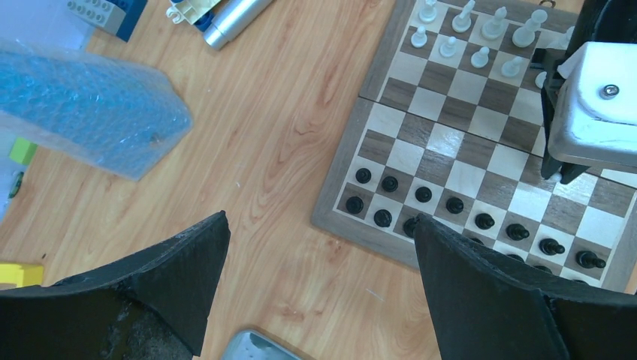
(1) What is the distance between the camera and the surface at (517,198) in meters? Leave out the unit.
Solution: 0.306
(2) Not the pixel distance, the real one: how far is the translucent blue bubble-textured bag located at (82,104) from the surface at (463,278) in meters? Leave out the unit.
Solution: 0.324
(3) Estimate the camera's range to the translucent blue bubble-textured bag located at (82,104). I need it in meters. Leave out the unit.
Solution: 0.278
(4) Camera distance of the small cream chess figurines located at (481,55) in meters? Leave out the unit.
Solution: 0.311
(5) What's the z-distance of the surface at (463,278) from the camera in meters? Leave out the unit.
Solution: 0.098
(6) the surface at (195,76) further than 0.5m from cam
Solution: no
